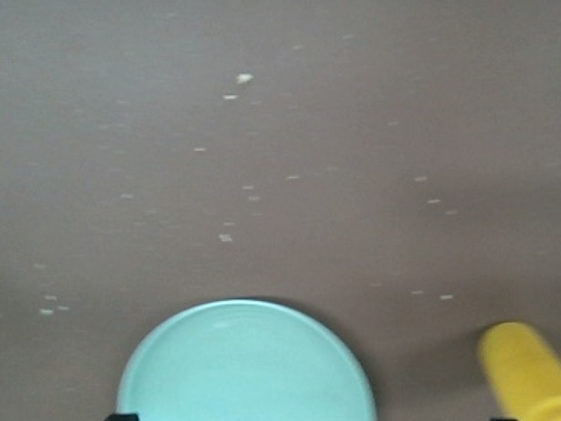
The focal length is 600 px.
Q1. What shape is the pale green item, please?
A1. Round, like a disc

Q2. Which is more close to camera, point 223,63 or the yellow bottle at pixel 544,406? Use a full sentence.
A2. Between point 223,63 and the yellow bottle at pixel 544,406, the one that comes first in depth is the yellow bottle at pixel 544,406.

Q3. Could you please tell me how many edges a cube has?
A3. A cube has 12 edges.

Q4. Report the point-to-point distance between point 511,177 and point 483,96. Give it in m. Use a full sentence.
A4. distance from point 511,177 to point 483,96 is roughly 0.065 meters

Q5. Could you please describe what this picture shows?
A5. A pale green, round, plate-like item and a yellow, rounded object, both partly in view, are on a brown surface dotted with small light marks.

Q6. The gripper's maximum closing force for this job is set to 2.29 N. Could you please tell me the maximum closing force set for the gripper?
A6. The maximum closing force is set to 2.29 N.

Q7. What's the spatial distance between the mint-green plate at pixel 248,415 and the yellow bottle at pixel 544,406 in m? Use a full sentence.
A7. The actual distance between the mint-green plate at pixel 248,415 and the yellow bottle at pixel 544,406 is close to 0.253 meters.

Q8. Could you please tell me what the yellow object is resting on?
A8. The brown surface

